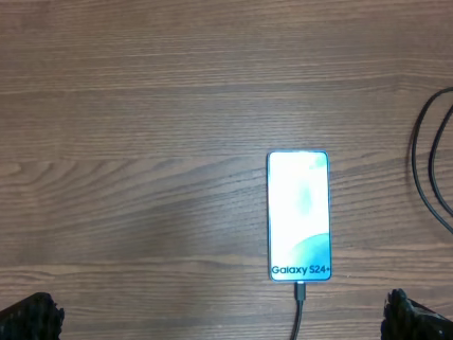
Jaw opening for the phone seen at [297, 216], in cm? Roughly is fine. 7
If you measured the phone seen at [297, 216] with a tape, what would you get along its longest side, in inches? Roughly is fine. 6
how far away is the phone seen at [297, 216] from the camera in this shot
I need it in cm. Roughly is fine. 41
